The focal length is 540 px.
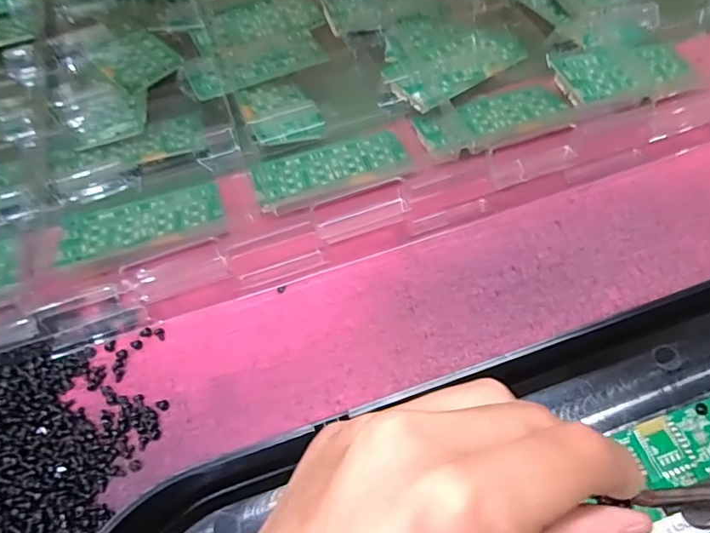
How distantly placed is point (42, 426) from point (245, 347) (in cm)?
10.2

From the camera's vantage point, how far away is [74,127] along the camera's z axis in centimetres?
36.1

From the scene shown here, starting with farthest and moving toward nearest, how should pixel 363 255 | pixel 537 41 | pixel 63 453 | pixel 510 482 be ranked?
pixel 537 41, pixel 363 255, pixel 63 453, pixel 510 482

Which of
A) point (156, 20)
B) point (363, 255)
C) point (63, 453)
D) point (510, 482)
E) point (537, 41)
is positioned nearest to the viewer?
point (510, 482)

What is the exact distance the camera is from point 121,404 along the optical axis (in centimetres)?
27.4

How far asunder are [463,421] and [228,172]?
0.784 ft

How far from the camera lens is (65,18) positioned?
423mm

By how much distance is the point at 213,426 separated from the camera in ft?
0.87

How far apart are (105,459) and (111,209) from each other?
14.6 centimetres

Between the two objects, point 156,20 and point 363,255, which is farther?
point 156,20

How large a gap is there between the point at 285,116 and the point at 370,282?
0.439 feet

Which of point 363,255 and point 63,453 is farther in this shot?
point 363,255

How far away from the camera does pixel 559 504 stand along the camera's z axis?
12.4cm

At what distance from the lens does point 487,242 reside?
30.6cm

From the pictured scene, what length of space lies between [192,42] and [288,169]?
15.7 cm

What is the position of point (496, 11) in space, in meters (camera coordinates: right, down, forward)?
(0.104, -0.186, 0.395)

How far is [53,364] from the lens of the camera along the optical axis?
286 mm

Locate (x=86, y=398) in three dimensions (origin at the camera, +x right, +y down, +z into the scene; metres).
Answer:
(-0.135, 0.067, 0.278)

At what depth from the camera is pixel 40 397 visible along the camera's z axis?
27.5cm

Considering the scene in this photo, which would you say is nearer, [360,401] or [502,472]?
[502,472]

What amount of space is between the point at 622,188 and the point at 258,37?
0.900 feet

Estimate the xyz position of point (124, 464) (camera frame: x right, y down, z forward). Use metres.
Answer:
(-0.108, 0.093, 0.259)

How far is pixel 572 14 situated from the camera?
0.38 m
